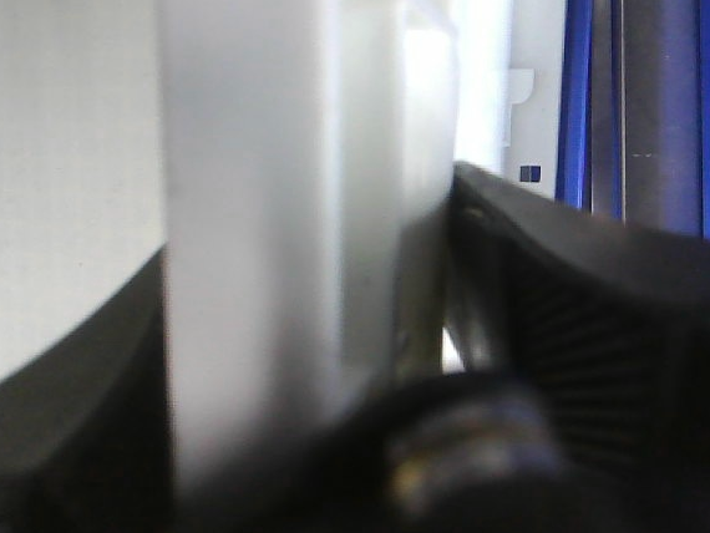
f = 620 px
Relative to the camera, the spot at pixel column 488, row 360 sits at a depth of 0.105 m.
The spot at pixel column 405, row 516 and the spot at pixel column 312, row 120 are 0.040 m apart.
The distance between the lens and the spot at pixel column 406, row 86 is 0.092 m.
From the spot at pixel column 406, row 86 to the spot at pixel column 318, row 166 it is 0.032 m.
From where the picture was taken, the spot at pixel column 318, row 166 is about 0.067 m away.
